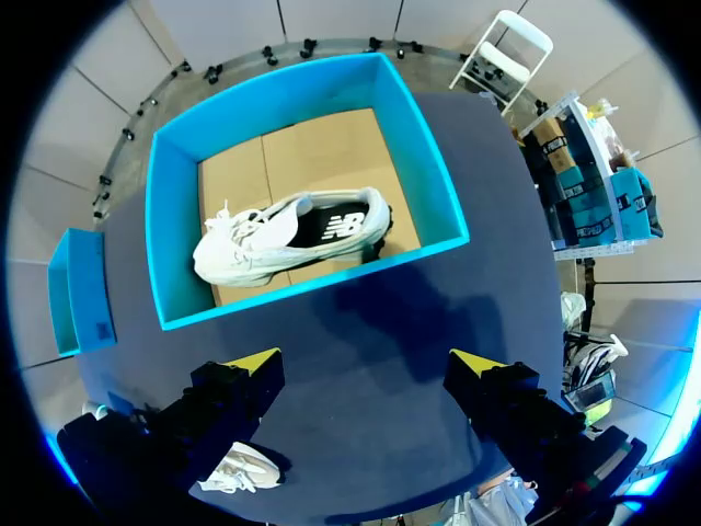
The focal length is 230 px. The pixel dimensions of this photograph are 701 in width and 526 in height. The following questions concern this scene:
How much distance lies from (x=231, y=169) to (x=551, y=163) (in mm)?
1370

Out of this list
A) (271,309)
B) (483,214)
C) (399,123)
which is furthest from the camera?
(483,214)

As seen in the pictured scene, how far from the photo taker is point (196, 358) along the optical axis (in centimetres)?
32.3

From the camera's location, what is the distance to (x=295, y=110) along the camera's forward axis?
12.05 inches

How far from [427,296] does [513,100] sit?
1743mm

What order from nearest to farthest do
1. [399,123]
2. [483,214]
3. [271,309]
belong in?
[399,123]
[271,309]
[483,214]

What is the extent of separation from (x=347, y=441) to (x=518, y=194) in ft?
1.93

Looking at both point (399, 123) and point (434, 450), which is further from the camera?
point (434, 450)

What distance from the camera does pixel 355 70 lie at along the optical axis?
25.0cm

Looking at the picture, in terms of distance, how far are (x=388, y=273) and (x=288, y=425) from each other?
0.33 meters

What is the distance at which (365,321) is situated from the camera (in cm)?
35.0

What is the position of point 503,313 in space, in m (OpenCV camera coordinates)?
(0.254, 0.083, 0.370)

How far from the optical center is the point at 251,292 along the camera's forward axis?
334 mm

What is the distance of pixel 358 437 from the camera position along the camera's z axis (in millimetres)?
342

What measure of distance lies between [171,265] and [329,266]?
0.789 feet

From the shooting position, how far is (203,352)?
0.33m

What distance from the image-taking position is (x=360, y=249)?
28.8 cm

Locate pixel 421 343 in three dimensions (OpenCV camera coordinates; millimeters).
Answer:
(89, 120, 356)

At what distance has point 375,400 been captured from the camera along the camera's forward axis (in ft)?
1.14

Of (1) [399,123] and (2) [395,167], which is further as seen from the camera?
(2) [395,167]

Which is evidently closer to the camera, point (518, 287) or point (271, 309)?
point (271, 309)

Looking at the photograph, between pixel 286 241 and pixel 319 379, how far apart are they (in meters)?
0.24

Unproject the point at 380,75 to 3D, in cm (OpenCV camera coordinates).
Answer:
(2.1, -29.3, 25.6)
